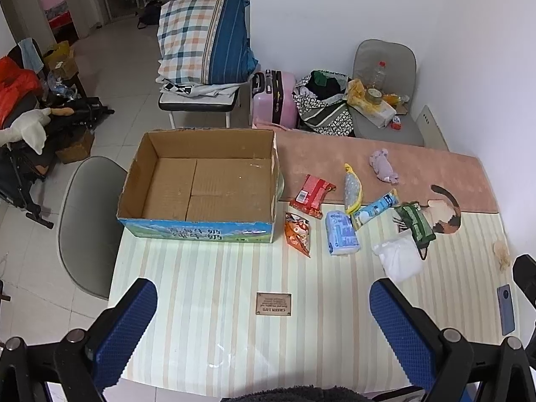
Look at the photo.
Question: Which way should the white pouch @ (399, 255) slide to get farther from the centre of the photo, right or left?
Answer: right

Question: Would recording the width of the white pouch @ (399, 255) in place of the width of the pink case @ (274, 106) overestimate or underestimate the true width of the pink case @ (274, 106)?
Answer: underestimate

